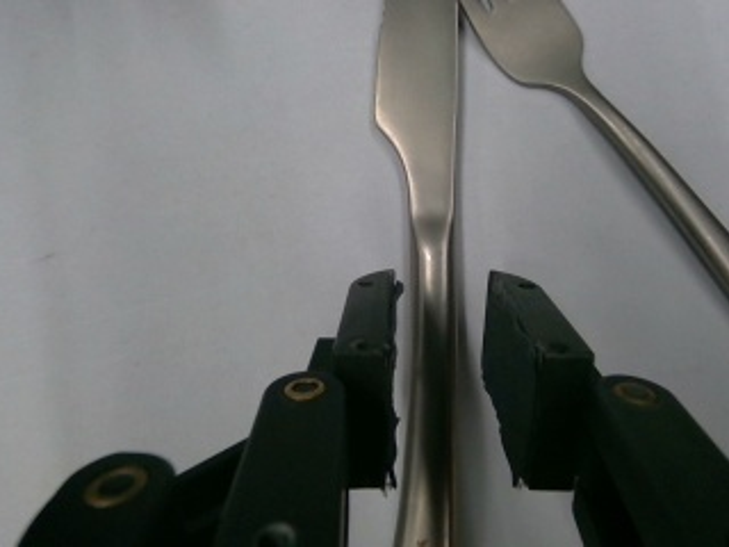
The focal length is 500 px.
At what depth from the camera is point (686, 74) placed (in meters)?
0.120

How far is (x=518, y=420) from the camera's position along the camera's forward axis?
7.5cm

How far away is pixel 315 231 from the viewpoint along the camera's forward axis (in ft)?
0.408

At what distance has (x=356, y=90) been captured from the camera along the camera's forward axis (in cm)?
12.7

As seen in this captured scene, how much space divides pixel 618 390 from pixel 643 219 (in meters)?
0.069

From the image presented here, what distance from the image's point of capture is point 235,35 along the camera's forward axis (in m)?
0.131

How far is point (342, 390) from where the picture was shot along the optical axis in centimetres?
6.7

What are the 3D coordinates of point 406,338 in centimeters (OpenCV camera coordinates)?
(1.0, 1.5, 11.5)

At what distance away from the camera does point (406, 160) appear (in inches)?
4.87

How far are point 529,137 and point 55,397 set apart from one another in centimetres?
13.4

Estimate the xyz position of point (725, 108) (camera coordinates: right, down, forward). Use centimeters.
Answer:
(9.0, -4.1, 11.8)

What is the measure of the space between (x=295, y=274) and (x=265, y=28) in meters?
0.065

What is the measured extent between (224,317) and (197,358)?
12mm

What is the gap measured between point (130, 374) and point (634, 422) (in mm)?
112

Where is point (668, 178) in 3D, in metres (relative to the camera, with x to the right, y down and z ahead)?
(0.074, -0.023, 0.115)

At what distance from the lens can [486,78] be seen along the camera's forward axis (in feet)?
0.407

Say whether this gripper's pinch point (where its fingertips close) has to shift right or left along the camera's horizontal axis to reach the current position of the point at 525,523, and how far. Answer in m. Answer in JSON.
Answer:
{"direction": "right", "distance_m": 0.023}

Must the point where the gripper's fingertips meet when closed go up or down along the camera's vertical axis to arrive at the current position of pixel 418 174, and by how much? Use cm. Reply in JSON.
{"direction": "up", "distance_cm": 3.1}

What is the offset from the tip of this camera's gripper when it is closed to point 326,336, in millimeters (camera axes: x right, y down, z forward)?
(-24, 9, 10)

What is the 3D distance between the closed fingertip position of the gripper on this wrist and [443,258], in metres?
0.014

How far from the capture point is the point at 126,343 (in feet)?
0.414

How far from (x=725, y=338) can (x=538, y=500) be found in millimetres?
59
